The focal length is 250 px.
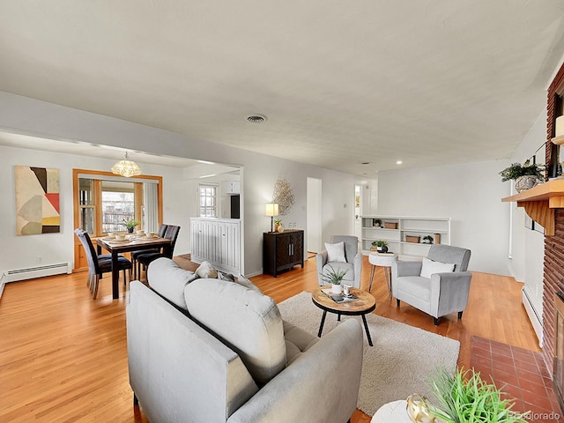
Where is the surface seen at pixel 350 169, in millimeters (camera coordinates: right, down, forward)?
(1863, -1142, 6777)

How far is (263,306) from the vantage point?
1109 millimetres

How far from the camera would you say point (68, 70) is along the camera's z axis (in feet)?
6.10

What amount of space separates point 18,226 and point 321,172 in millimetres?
6141

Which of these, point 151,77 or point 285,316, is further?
point 285,316

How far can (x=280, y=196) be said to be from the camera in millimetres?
5230

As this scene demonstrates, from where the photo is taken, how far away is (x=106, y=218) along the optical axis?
18.7 ft

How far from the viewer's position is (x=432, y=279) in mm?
2818

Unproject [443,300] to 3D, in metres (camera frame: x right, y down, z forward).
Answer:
(1.81, 0.99, 2.78)

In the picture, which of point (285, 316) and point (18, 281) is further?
point (18, 281)

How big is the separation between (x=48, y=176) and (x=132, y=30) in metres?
4.69

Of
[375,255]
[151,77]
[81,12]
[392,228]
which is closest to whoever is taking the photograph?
[81,12]

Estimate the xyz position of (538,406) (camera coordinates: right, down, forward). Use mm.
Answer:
(1752, 1331, 1694)

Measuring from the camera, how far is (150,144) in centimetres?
317

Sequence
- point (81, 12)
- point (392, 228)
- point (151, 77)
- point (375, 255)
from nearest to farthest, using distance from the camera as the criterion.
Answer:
point (81, 12), point (151, 77), point (375, 255), point (392, 228)

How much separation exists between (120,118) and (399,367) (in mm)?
3779

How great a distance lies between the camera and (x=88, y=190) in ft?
17.5

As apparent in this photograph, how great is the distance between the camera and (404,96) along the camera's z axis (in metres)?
2.26

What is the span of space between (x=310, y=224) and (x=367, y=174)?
259cm

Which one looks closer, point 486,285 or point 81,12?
point 81,12

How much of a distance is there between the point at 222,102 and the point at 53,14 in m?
1.29

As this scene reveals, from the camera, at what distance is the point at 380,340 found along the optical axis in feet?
8.16

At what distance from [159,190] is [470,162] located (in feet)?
23.9
